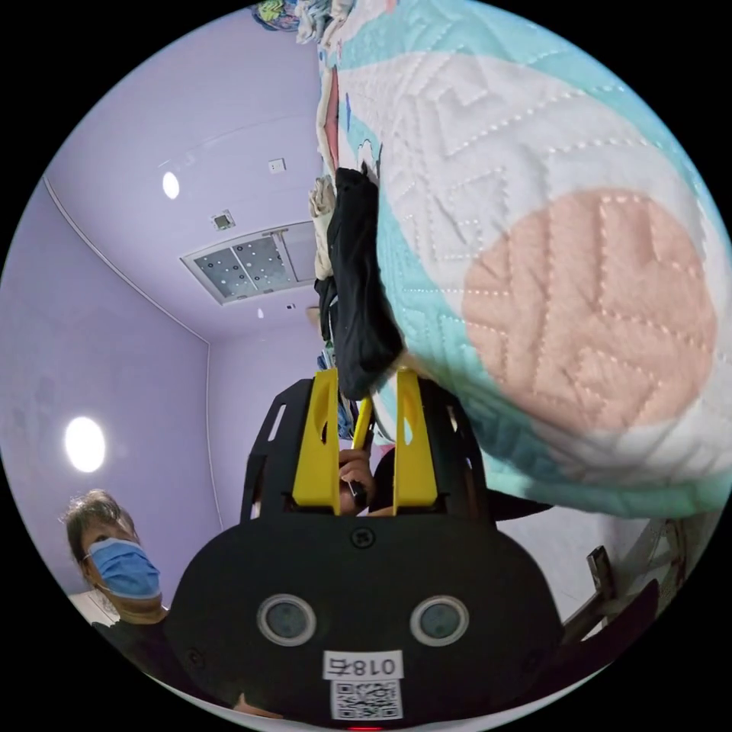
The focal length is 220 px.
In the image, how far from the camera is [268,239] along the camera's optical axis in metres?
1.649

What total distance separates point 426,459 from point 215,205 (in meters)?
2.046

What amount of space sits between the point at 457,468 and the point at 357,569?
0.047 m

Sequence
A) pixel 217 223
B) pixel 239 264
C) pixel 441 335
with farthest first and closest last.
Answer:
1. pixel 239 264
2. pixel 217 223
3. pixel 441 335

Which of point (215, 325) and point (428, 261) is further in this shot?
point (215, 325)

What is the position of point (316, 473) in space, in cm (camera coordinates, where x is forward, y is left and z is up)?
(6.7, 1.6, -3.3)

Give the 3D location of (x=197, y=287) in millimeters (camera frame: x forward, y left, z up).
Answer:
(1899, 1877, 965)

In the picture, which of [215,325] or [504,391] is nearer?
[504,391]

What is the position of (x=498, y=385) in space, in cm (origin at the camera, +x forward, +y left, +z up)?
(7.1, -4.9, -0.4)

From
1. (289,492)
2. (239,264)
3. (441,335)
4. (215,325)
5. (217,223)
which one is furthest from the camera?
(215,325)

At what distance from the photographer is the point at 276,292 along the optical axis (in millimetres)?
2415

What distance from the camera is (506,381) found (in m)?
0.066

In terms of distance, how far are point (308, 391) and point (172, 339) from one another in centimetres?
331.5

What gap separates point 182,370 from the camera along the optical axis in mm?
2411

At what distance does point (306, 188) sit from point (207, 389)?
3162 millimetres

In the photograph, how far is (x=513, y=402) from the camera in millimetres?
68

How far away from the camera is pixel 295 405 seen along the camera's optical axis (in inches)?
3.60

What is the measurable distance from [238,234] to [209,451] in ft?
9.926

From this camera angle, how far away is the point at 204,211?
1.126m

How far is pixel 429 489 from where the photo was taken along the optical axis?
6.2cm

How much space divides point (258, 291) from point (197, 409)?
78.89 inches

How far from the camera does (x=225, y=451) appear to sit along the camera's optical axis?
2.776 metres
